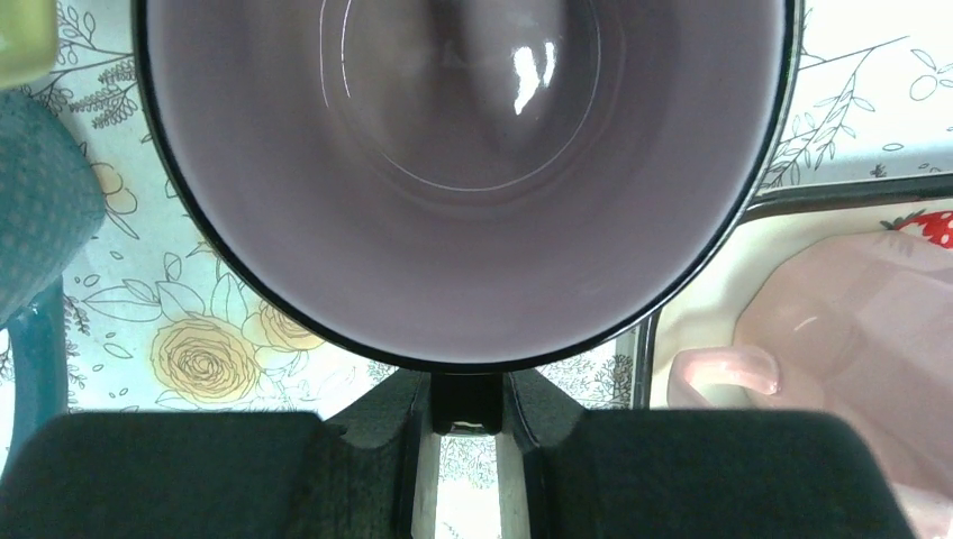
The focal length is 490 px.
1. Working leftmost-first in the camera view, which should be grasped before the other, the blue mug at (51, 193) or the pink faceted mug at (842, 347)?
the blue mug
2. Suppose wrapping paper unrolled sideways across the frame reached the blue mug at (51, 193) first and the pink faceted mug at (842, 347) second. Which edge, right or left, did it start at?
left
